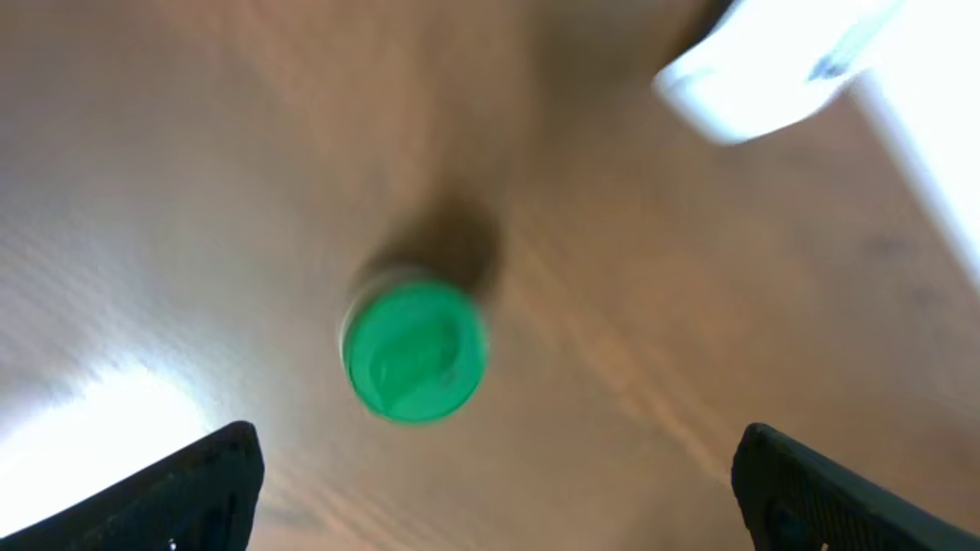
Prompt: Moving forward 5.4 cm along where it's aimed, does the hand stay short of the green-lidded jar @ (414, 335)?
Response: Yes

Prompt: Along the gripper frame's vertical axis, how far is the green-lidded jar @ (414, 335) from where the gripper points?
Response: Move the gripper 5.7 cm down.

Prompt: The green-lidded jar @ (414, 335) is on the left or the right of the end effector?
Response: Left, judging by the image.

